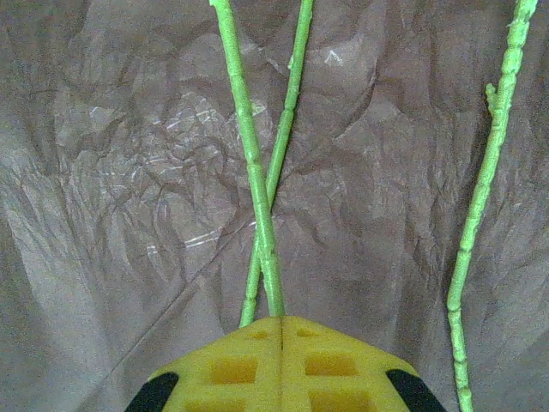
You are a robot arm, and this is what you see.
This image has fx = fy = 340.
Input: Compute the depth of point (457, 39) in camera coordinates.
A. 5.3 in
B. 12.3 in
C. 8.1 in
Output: A. 5.3 in
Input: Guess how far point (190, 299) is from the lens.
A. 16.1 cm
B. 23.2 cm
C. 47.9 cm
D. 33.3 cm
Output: A. 16.1 cm
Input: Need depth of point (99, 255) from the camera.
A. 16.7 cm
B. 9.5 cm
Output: A. 16.7 cm
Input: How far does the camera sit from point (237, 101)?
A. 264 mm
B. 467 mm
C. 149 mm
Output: C. 149 mm
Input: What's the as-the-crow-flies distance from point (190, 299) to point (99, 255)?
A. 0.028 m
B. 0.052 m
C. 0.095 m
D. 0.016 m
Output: B. 0.052 m
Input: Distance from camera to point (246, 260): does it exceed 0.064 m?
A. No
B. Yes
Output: B. Yes
